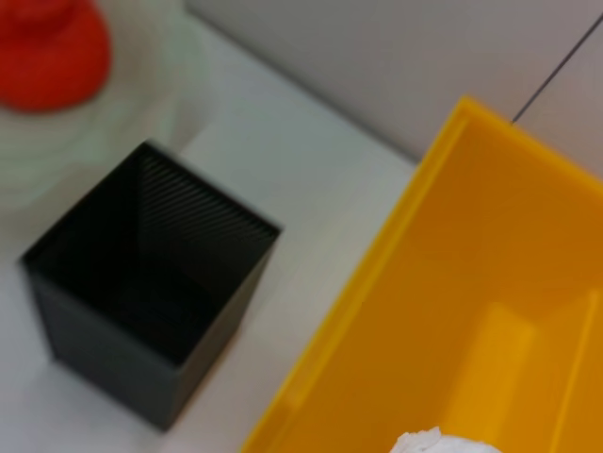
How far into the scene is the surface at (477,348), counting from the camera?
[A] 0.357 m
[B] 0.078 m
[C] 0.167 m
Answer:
[A]
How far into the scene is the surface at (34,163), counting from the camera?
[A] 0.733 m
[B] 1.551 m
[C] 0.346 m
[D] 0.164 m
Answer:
[C]
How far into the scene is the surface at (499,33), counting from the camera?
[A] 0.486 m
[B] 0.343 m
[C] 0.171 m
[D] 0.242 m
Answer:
[B]
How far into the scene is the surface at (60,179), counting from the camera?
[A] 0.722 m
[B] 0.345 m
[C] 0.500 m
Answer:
[B]
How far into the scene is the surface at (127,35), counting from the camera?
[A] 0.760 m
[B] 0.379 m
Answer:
[B]
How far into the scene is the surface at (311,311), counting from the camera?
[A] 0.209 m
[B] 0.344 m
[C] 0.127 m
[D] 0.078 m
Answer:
[B]
